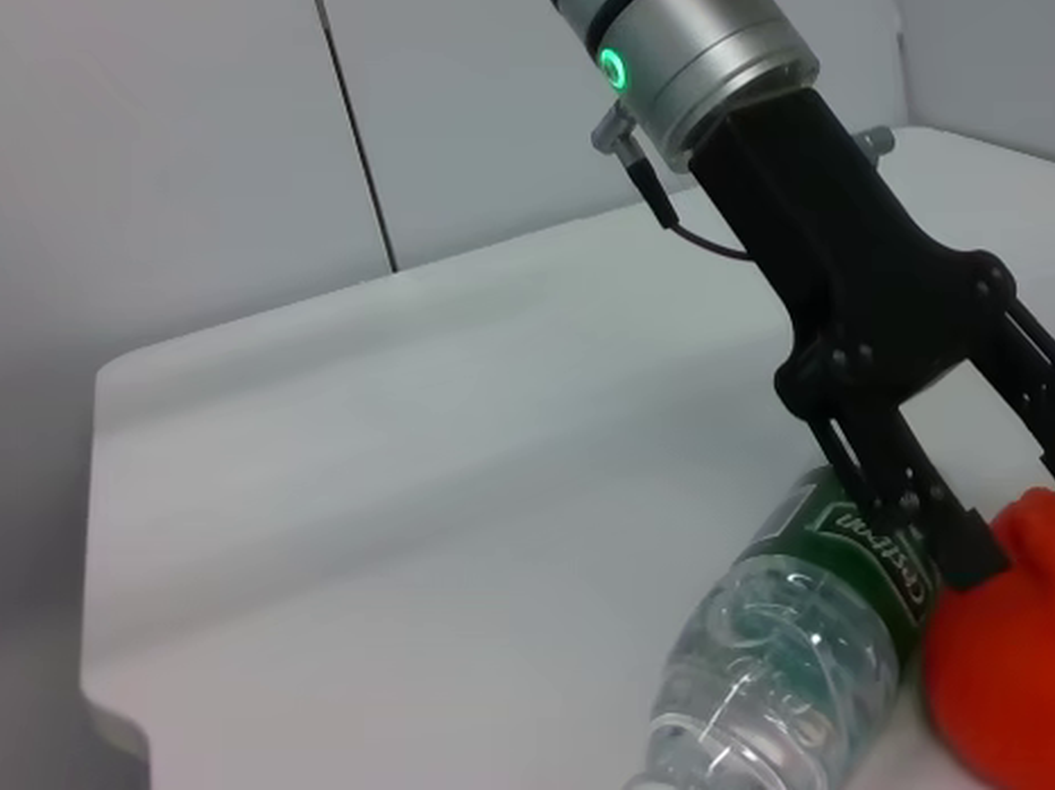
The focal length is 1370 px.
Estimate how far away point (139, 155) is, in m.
0.872
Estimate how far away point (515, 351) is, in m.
0.759
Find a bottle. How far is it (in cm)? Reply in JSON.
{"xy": [782, 671], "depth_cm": 36.9}
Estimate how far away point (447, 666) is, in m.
0.490
